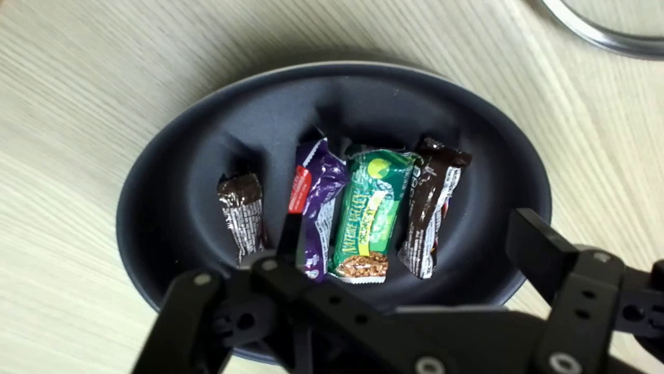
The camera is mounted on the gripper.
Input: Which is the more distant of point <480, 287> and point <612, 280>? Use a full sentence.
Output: Checking point <480, 287> against point <612, 280>, the farther from the camera turns out to be point <480, 287>.
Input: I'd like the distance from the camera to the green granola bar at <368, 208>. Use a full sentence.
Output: The range from the camera to the green granola bar at <368, 208> is 27.1 cm.
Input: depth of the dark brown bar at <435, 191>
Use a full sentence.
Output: The depth at the dark brown bar at <435, 191> is 26.2 cm.
